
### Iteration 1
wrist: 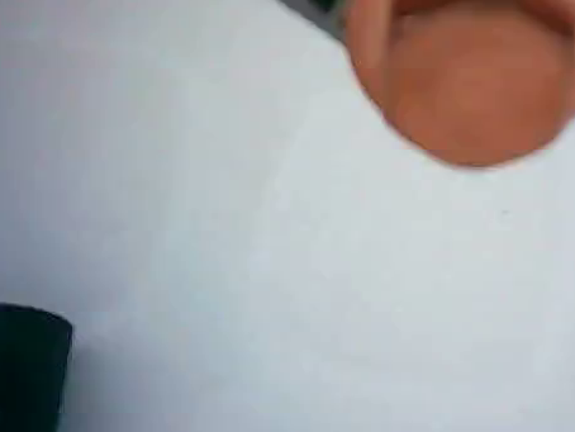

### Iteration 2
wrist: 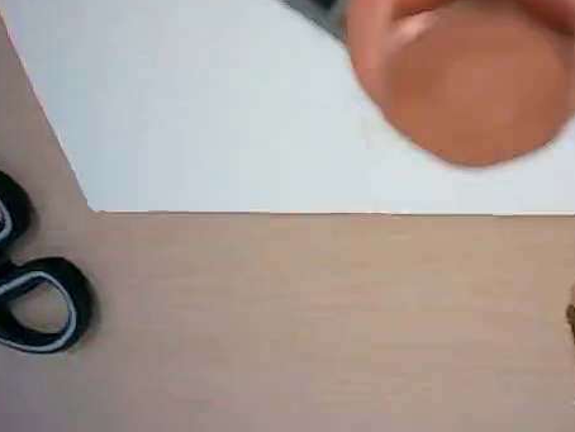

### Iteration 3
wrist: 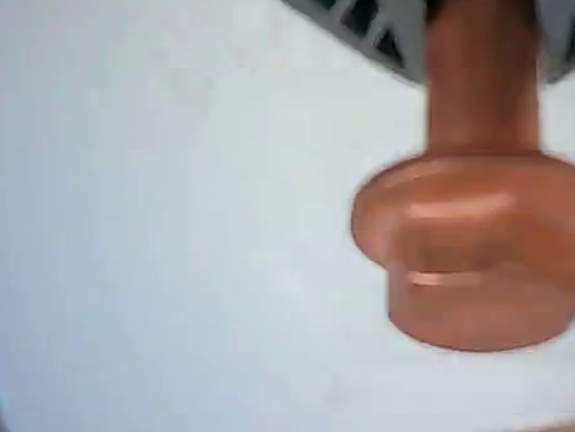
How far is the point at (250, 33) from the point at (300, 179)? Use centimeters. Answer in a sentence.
As the crow flies, the point at (250, 33) to the point at (300, 179) is 9.7 centimetres.
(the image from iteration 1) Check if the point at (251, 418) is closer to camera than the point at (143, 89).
No.
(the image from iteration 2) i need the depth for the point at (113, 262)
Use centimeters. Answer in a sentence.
The camera sees the point at (113, 262) at a depth of 20.3 centimetres.
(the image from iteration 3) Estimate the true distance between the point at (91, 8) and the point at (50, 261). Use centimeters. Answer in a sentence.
In the real scene, the point at (91, 8) and the point at (50, 261) are separated by 18.1 centimetres, point to point.
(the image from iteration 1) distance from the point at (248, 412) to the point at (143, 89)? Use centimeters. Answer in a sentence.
Taking depth into account, the point at (248, 412) and the point at (143, 89) are 15.0 centimetres apart.
